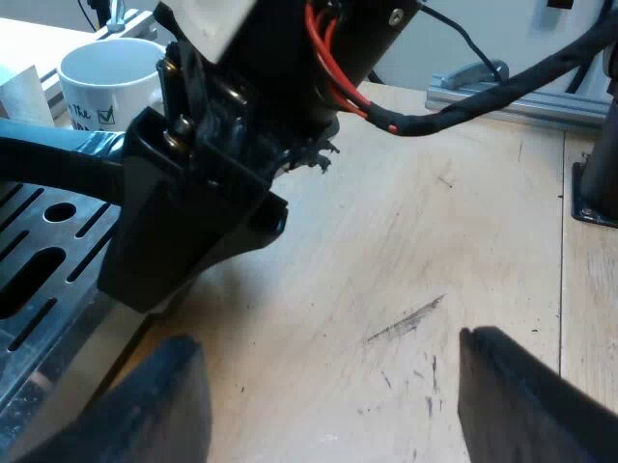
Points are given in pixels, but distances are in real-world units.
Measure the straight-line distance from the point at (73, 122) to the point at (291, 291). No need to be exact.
around 211 mm
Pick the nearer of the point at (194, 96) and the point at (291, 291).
the point at (194, 96)
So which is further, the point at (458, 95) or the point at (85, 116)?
the point at (458, 95)
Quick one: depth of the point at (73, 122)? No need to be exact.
around 443 mm
